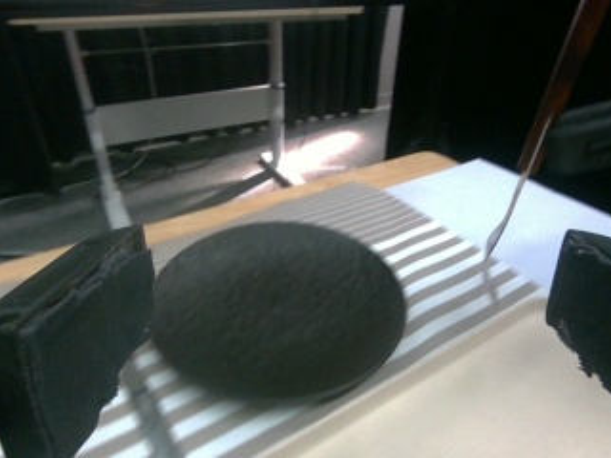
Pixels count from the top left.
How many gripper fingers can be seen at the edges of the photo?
Two
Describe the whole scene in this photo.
A dark round plate sits on a grey and white striped mat on a table, with the gripper's black fingers at the left and right edges. A thin metal utensil with a brown handle is held upright over the mat on the right. Behind the table are a pale table frame, dark curtains and a bright patch of light on the floor.
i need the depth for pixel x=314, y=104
~2.49 metres
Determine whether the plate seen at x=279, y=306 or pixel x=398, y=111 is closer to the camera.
the plate seen at x=279, y=306
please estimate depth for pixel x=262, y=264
~0.39 metres
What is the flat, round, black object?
A plate
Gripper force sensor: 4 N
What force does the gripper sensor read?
4 N
